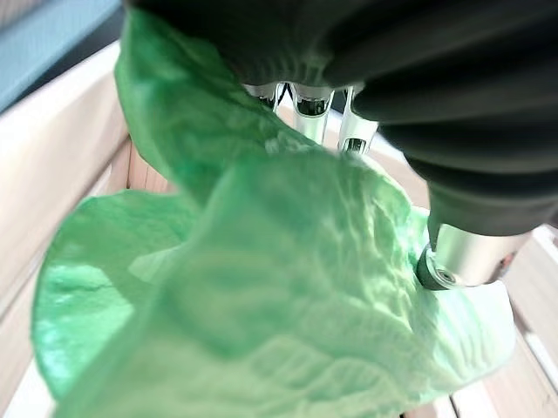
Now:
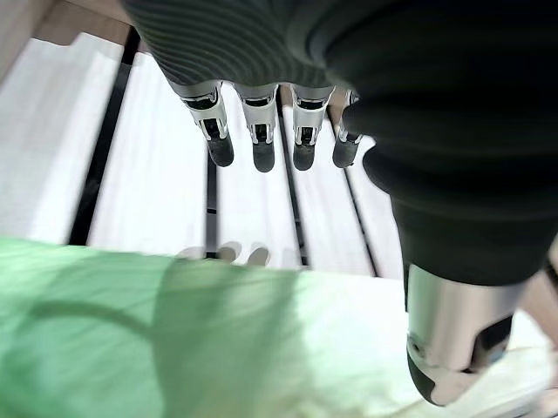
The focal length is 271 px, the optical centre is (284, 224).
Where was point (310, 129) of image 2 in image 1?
moved
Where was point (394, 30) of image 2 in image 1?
on the gripper
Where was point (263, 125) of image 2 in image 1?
moved
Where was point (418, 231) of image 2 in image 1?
on the gripper
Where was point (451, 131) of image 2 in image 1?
on the gripper
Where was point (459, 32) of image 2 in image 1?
on the gripper
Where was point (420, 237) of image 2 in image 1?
on the gripper
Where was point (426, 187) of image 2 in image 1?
on the gripper
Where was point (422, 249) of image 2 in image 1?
on the gripper
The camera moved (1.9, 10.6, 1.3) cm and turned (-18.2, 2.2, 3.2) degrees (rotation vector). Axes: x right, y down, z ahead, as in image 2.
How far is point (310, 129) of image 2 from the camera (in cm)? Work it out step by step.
Match in image 1: it moved, so can't triangulate
Depth by eye ≈ 15.3 cm
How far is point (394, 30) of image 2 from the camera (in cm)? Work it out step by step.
Match in image 1: it moves with the camera, so can't triangulate
Depth by eye ≈ 4.8 cm
